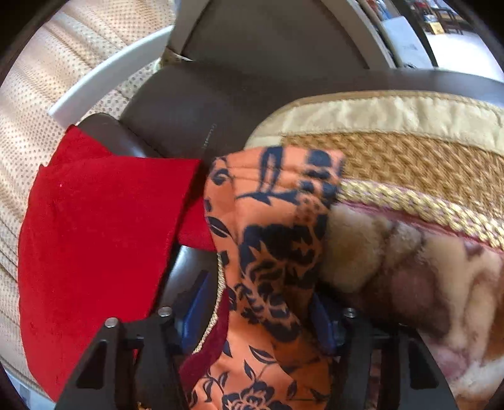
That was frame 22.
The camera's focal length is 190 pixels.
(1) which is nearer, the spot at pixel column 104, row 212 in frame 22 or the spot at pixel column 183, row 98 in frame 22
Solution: The spot at pixel column 104, row 212 in frame 22.
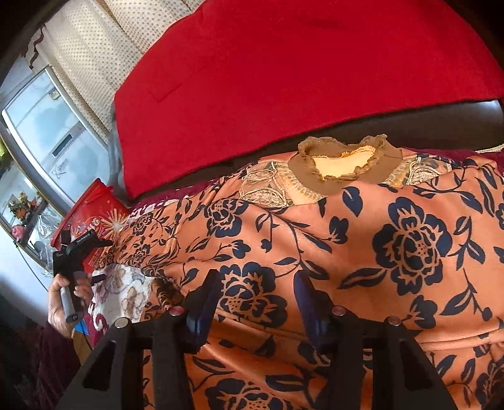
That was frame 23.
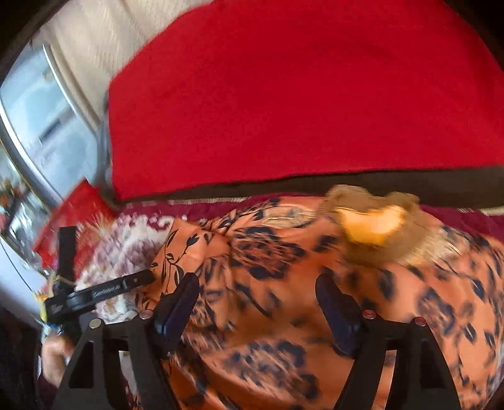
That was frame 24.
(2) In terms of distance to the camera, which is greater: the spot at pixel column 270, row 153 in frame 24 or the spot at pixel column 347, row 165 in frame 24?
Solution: The spot at pixel column 270, row 153 in frame 24.
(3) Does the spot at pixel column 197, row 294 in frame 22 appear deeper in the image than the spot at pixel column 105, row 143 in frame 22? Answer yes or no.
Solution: No.
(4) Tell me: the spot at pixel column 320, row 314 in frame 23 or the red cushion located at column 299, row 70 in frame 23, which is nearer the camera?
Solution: The spot at pixel column 320, row 314 in frame 23.
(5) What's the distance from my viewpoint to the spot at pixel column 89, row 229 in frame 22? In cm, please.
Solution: About 26.5 cm.
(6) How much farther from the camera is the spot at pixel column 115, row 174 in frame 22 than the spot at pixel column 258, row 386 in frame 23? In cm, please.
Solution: 19.3 cm.
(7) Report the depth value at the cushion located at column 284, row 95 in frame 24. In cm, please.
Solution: About 29.7 cm.
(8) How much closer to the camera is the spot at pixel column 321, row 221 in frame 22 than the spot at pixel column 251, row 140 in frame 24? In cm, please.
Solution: 28.0 cm.
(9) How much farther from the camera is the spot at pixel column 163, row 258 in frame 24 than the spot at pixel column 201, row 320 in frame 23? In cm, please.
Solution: 18.4 cm.
